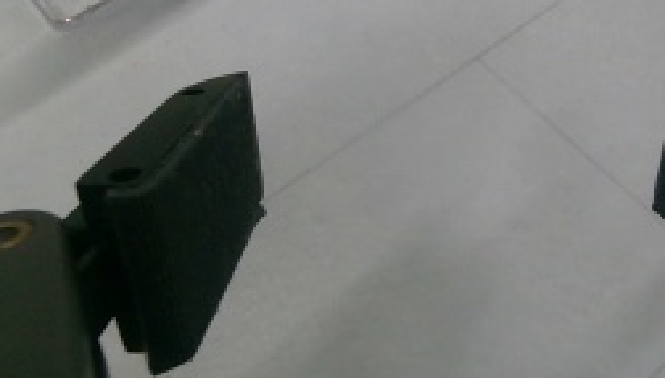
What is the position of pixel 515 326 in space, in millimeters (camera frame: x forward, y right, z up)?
(127, 42, -31)

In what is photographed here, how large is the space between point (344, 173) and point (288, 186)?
0.050 feet

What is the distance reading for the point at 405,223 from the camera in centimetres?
14.5

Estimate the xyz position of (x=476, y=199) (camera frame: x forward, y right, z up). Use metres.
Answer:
(0.144, 0.037, -0.003)

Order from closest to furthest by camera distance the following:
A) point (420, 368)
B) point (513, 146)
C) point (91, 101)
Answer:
point (420, 368) → point (513, 146) → point (91, 101)

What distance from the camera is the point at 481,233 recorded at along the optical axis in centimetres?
13.9

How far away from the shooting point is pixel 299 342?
0.448ft

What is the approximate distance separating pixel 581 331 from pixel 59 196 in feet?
0.462

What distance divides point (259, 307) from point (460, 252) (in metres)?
0.050

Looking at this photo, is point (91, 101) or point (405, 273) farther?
point (91, 101)

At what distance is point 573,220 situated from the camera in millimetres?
135

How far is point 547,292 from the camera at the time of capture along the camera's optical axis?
129 millimetres

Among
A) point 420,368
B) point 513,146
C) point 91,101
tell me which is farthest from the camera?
point 91,101

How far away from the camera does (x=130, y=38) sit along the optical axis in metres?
0.195

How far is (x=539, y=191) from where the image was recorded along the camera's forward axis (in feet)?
0.462

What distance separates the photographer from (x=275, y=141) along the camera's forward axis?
0.540 feet

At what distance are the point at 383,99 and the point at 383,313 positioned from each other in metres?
0.062

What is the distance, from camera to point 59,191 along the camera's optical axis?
170 mm

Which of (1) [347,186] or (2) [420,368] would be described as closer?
(2) [420,368]

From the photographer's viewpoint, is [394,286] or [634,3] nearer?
[394,286]

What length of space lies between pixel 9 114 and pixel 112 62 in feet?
0.108

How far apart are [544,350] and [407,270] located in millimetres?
37

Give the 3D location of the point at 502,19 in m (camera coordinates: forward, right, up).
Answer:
(0.169, 0.052, 0.052)
